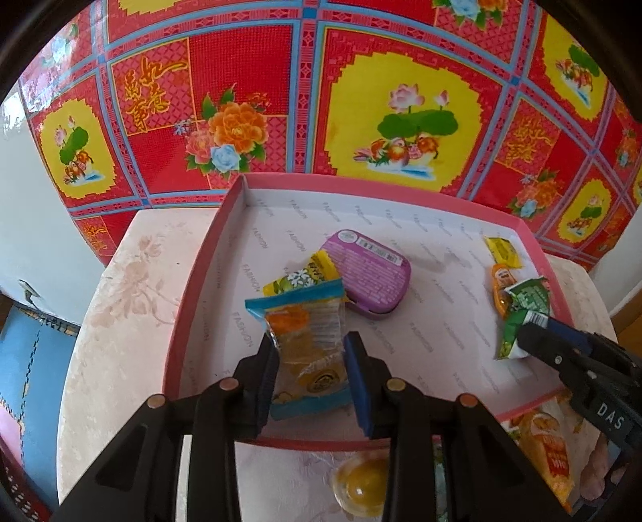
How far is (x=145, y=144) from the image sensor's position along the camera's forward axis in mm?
138

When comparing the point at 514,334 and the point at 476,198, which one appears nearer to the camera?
the point at 514,334

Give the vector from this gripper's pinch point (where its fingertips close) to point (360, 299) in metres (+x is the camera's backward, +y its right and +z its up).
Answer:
(-0.001, 0.027, 0.021)

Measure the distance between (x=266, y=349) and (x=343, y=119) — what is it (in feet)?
0.47

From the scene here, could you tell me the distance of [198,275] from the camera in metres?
0.12

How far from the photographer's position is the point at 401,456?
4.7 centimetres

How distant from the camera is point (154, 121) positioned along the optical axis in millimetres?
124

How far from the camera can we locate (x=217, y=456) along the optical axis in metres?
0.05

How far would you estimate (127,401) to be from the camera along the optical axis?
9.5 centimetres

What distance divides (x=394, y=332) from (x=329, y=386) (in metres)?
0.05

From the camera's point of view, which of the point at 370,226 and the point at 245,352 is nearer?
the point at 245,352

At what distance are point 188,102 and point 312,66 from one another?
8.3 cm

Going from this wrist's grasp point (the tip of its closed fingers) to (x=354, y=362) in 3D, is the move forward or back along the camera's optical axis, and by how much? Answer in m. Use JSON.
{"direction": "back", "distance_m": 0.036}

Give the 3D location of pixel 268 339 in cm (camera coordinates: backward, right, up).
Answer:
(-10.6, -1.9, -2.9)

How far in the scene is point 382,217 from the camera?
0.19 m

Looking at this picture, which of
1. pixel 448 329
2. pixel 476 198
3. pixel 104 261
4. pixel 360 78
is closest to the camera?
pixel 360 78

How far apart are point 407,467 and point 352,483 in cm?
6.0

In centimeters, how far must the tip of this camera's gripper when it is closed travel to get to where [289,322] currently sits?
2.5

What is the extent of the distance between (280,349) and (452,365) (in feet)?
0.34

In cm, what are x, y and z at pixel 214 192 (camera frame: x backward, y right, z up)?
(-18.5, -8.0, 6.8)

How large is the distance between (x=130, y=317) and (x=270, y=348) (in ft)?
0.34

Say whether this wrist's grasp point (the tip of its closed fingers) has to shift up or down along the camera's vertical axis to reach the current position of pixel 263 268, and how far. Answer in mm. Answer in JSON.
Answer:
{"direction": "up", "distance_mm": 39}

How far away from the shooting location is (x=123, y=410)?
0.300ft

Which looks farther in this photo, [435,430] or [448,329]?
[448,329]

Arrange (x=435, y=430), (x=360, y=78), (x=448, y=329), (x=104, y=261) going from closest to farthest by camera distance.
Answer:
(x=435, y=430) < (x=360, y=78) < (x=448, y=329) < (x=104, y=261)

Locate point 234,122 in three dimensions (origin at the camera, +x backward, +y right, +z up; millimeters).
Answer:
(-137, -51, 101)

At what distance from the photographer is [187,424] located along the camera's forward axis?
6.2 centimetres
